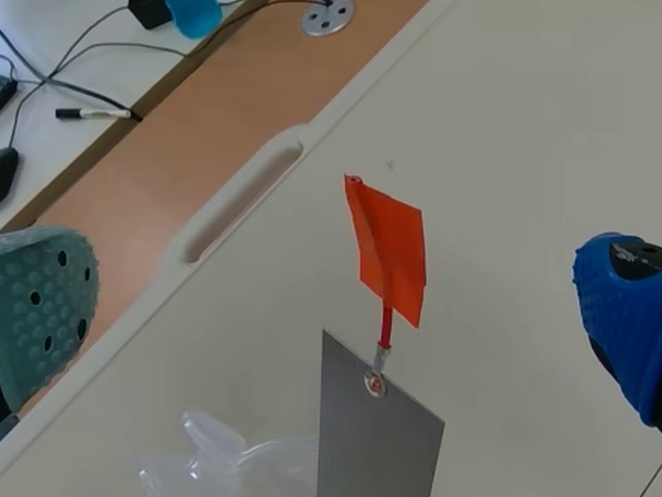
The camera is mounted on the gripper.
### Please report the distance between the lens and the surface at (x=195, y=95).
824mm

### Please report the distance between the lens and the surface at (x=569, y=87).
341mm

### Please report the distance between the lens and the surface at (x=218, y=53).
854mm

